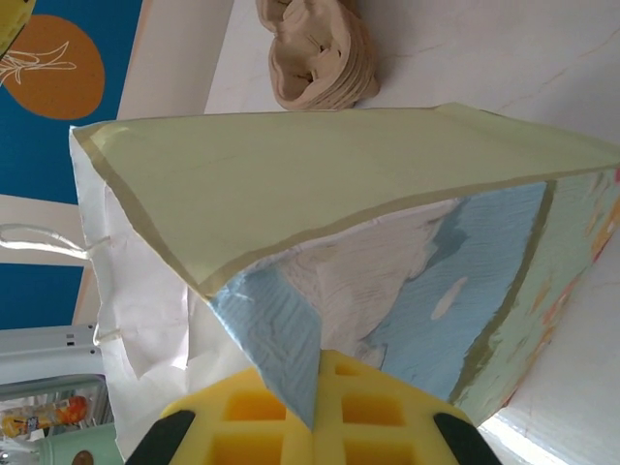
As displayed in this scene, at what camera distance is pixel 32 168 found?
65.0cm

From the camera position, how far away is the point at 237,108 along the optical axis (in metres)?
0.648

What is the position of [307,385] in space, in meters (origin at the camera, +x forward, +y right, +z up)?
(0.070, 0.000, -0.028)

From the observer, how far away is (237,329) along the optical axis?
6.5cm

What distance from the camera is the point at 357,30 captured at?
37.9cm

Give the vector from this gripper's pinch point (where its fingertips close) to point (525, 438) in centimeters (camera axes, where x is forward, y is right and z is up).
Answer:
(19.9, 16.8, -12.6)

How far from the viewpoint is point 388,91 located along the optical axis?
0.424 metres

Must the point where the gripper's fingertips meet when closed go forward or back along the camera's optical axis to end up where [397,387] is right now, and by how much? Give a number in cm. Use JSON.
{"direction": "back", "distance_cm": 2.2}

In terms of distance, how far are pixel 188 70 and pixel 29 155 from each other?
0.332m

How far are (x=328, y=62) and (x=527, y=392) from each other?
1.213 ft

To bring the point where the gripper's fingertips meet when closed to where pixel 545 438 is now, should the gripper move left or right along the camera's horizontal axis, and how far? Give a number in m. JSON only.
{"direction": "right", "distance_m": 0.178}

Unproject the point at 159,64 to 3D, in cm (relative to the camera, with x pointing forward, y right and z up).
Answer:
(73.3, -28.9, 32.6)

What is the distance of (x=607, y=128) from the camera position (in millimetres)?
278

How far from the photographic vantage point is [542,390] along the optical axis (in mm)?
288

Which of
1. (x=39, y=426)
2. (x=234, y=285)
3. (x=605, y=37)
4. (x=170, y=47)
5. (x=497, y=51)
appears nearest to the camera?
(x=234, y=285)

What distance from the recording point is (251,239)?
0.254 feet

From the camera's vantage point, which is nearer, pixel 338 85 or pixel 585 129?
pixel 585 129

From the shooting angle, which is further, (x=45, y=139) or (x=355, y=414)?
(x=45, y=139)

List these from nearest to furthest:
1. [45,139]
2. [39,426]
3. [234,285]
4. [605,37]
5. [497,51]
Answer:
1. [234,285]
2. [605,37]
3. [497,51]
4. [45,139]
5. [39,426]

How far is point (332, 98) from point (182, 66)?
50.7 centimetres

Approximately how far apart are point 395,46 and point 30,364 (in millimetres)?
549

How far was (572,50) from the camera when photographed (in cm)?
30.0

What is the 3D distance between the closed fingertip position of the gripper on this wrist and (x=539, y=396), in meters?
0.279

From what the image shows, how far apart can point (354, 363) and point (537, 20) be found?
1.205ft

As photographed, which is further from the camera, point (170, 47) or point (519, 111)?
point (170, 47)

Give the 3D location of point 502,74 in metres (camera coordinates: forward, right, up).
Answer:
(0.337, 0.174, 0.142)
